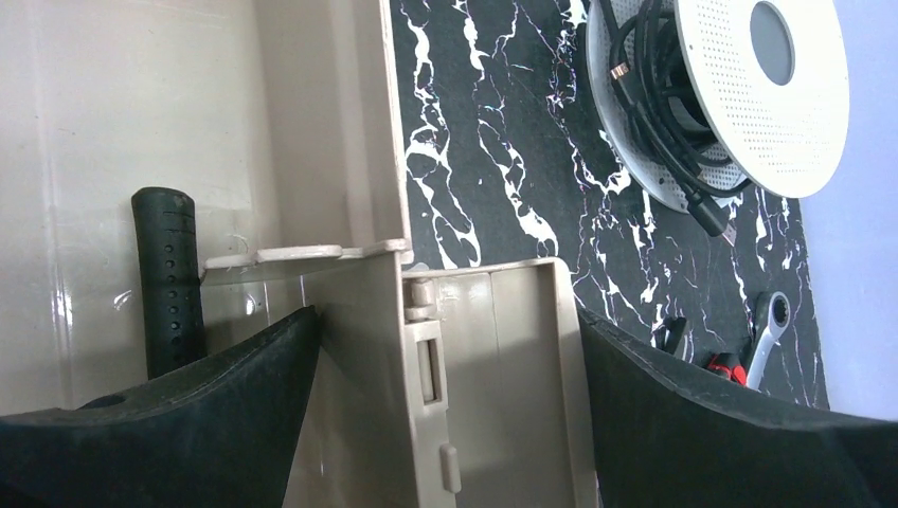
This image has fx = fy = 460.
The remaining forward travel before the fingers are even with the black handle at 163,206 is 1.3 in.
To bring the tool in line with the black handle at 163,206, nudge it left.
